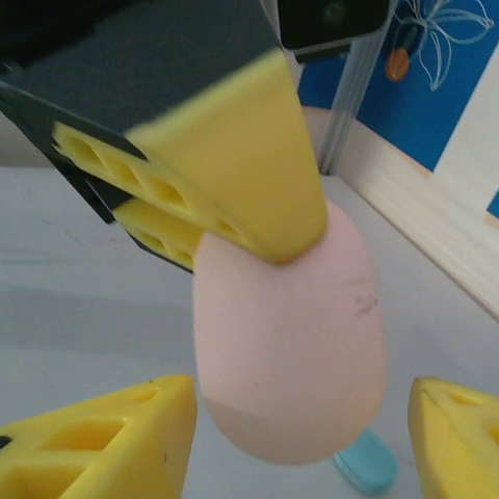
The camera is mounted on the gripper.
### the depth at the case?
roughly 80 mm

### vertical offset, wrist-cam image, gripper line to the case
18 mm up

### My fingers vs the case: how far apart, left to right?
3 mm to the left

